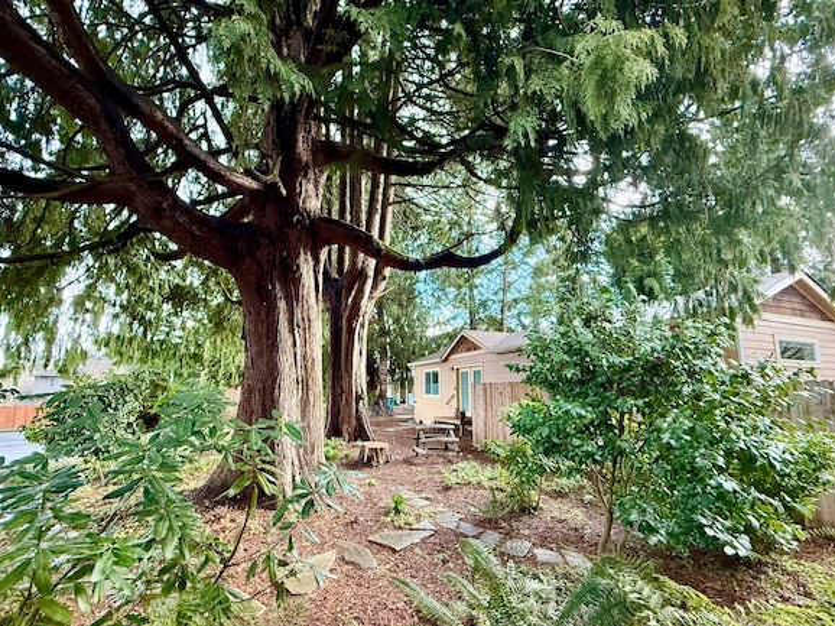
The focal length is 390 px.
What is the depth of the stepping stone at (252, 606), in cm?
194.4
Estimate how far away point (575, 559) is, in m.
3.068
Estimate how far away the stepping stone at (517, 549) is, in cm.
329.1
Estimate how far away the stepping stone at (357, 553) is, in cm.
302.9
